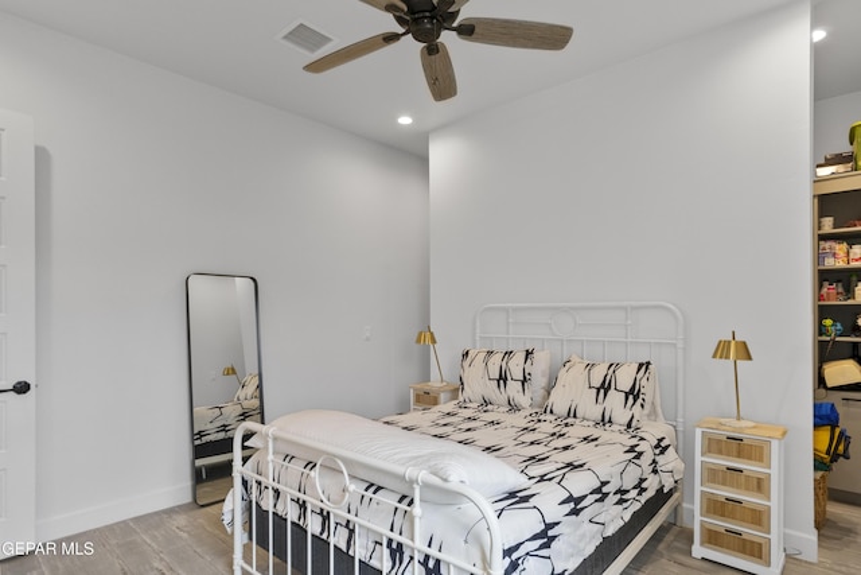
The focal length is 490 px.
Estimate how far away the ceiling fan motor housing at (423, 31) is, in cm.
179.6
